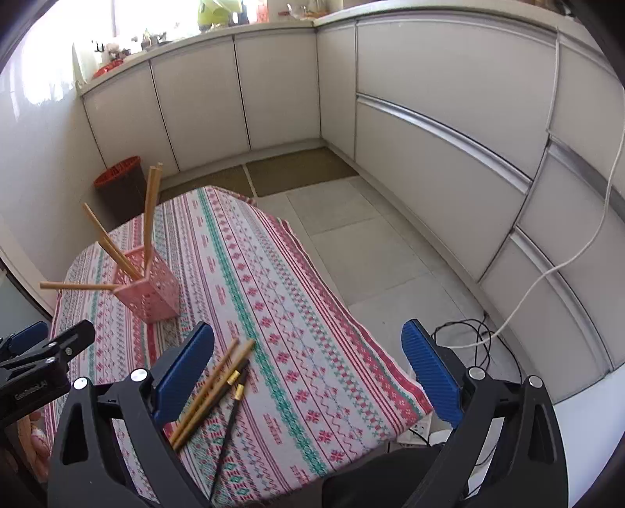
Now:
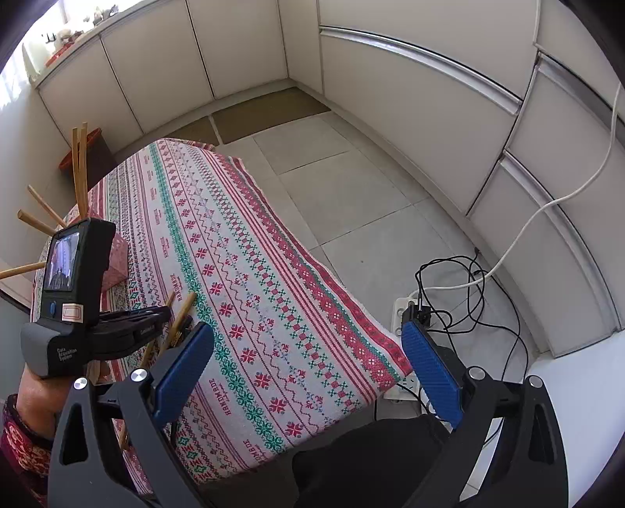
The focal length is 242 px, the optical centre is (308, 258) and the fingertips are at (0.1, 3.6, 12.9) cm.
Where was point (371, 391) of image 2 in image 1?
[400, 425]
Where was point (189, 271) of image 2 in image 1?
[246, 320]
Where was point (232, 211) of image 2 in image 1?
[287, 273]
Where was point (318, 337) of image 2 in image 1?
[362, 383]
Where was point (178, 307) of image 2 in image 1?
[236, 351]
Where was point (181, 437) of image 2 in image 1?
[227, 463]
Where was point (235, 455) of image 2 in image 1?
[280, 479]
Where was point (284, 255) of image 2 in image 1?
[334, 316]
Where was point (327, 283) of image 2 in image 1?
[367, 341]
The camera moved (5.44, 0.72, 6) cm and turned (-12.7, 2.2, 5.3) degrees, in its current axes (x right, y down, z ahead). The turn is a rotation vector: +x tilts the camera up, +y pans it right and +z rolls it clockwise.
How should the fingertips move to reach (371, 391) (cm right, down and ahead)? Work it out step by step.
In image 1: (400, 425)
Lens distortion: too large to triangulate
Estimated depth: about 19.7 cm
Right of the camera: about 5.9 cm
Down from the camera: about 12.6 cm
Offset = (right, down, depth) - fingertips = (5.9, 12.6, 19.7) - (0.1, 3.6, 12.9) = (5.8, 9.0, 6.8) cm
Is that point where the fingertips would close? no
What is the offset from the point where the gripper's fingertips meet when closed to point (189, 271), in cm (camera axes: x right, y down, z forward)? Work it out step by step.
In image 1: (246, 320)
Lens distortion: too large to triangulate
Estimated depth: about 27.5 cm
Right of the camera: about -14.9 cm
Down from the camera: about 1.6 cm
Offset = (right, down, depth) - fingertips = (-14.9, 1.6, 27.5) - (0.1, 3.6, 12.9) = (-15.0, -2.0, 14.6) cm
Is that point where the fingertips would close? no
